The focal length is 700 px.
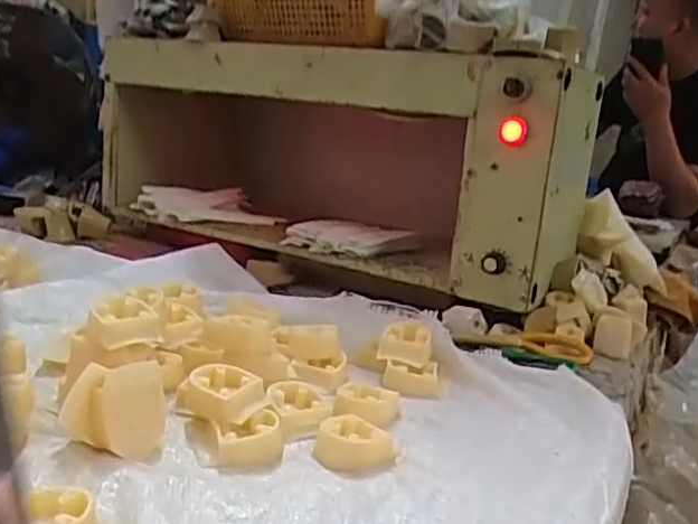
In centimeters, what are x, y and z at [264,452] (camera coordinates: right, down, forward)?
(-6.0, 13.5, 49.8)

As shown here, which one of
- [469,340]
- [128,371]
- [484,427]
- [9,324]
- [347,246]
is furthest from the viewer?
[347,246]

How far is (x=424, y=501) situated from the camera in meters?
0.472

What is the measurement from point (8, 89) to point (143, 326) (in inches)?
49.43

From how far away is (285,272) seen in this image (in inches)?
38.67

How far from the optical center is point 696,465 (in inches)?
43.15

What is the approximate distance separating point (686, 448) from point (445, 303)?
1.771 feet

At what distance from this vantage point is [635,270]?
1.023m

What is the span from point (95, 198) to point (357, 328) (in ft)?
2.133

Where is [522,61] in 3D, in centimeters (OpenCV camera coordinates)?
(20.3, -23.4, 82.0)

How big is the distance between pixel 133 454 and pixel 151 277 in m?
0.366

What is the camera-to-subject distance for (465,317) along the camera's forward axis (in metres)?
0.832

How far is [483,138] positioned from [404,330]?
0.262 m

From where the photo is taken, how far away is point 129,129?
1.115 metres

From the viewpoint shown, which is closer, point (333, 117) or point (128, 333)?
point (128, 333)

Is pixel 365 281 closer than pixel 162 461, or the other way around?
pixel 162 461

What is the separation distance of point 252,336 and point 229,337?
0.062 ft

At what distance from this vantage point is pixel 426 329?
699 mm

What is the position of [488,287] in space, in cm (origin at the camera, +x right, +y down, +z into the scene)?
(16.3, 3.0, 82.5)

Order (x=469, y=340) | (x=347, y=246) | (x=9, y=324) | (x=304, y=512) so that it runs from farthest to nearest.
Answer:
(x=347, y=246)
(x=469, y=340)
(x=9, y=324)
(x=304, y=512)

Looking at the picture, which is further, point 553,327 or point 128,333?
point 553,327

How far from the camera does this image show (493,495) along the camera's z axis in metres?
0.489

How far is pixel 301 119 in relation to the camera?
3.291 feet
